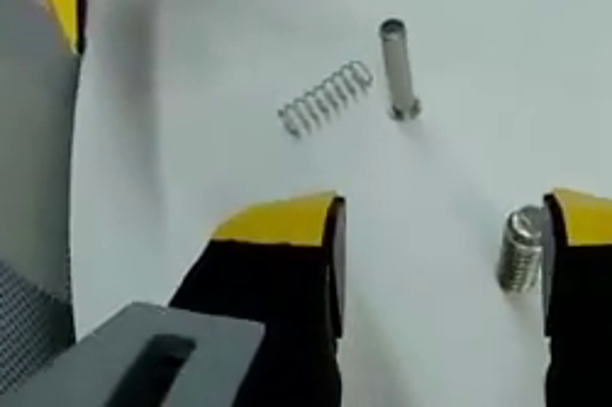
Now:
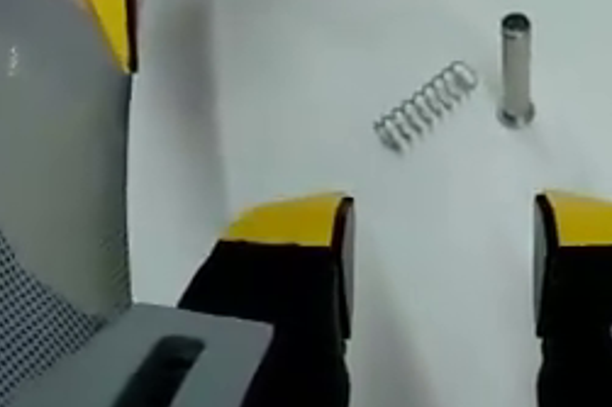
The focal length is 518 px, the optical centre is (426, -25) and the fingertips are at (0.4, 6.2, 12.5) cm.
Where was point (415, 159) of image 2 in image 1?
[313, 146]
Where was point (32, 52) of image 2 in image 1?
out of view
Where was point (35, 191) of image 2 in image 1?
out of view
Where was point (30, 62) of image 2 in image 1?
out of view
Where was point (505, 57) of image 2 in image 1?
[386, 57]
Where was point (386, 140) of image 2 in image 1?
[288, 126]
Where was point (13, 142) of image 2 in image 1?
out of view
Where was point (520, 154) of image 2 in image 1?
[406, 146]
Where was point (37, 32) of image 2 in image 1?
out of view
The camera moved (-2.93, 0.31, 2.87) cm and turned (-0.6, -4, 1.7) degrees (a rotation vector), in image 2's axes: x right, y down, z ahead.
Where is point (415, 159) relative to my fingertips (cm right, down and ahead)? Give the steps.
Match in image 1: (313, 146)
Lens distortion: too large to triangulate
Estimated depth ≈ 21.5 cm
Right of the camera ≈ -0.5 cm
Down from the camera ≈ 8.0 cm
From the fingertips = (right, down, depth) - fingertips = (-0.5, 8.0, 21.5) - (0.4, 6.2, 12.5) = (-0.9, 1.8, 9.0) cm
Would the fingertips close on that exact spot? no
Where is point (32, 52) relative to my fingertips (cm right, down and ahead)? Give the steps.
Match in image 1: out of view, so can't triangulate
Estimated depth ≈ 21.9 cm
Right of the camera ≈ -21.4 cm
Down from the camera ≈ 4.2 cm
From the fingertips = (right, down, depth) - fingertips = (-21.4, 4.2, 21.9) - (0.4, 6.2, 12.5) = (-21.8, -2.0, 9.4) cm
Would the fingertips close on that exact spot? no
